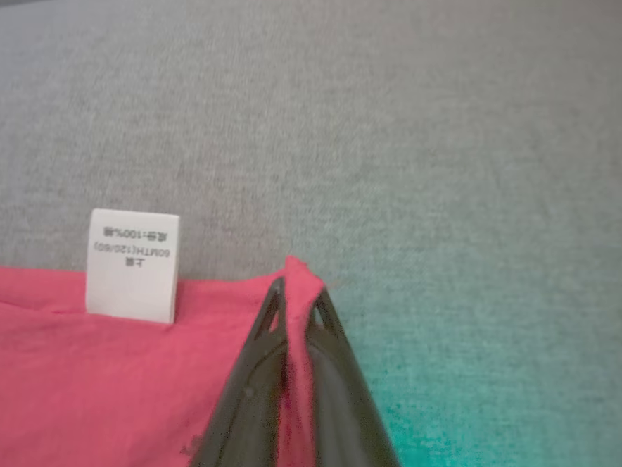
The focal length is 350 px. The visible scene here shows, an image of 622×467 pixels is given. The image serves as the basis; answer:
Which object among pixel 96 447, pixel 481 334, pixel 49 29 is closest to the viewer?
pixel 96 447

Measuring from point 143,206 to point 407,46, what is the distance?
0.469 ft

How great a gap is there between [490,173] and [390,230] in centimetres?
4.7

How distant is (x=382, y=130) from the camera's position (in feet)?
0.475

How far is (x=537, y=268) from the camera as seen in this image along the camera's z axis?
0.117 meters

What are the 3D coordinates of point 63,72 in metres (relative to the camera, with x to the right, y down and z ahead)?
(-0.121, -0.079, 0.166)

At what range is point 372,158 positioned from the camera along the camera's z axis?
5.41 inches

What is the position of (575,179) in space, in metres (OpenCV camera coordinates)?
(0.099, -0.020, 0.135)

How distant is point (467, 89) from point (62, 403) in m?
0.190

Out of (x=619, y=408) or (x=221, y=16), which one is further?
(x=221, y=16)

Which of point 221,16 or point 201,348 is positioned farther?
point 221,16

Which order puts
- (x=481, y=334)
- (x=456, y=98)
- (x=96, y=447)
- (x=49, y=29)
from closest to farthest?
(x=96, y=447), (x=481, y=334), (x=456, y=98), (x=49, y=29)

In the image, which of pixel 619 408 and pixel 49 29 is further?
pixel 49 29

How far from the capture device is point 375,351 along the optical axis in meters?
0.103

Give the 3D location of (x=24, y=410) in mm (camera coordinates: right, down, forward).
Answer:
(-83, 51, 90)

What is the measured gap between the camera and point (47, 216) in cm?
12.3

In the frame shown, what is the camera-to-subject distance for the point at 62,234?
0.119 meters

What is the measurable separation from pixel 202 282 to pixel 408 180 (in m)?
0.082

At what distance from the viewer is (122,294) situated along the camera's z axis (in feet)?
0.330

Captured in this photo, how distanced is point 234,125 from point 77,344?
0.325 ft

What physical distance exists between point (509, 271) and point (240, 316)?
8.8cm

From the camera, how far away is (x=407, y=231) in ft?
0.402

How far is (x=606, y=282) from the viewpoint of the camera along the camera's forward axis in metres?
0.115
